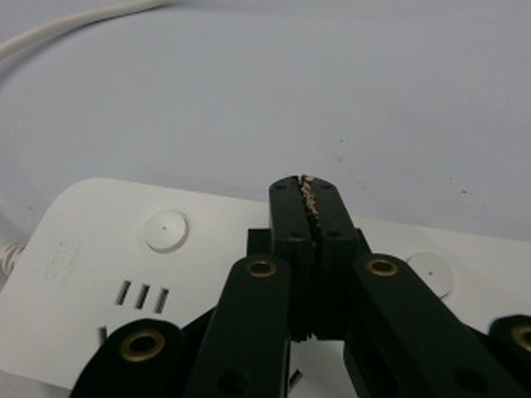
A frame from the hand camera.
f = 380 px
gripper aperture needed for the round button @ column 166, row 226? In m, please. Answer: approx. 0.015 metres
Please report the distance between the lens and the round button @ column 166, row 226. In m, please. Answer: approx. 0.124 metres
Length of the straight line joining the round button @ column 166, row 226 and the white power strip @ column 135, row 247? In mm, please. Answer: approx. 12 millimetres
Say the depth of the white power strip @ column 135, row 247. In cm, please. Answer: approx. 12.2 centimetres
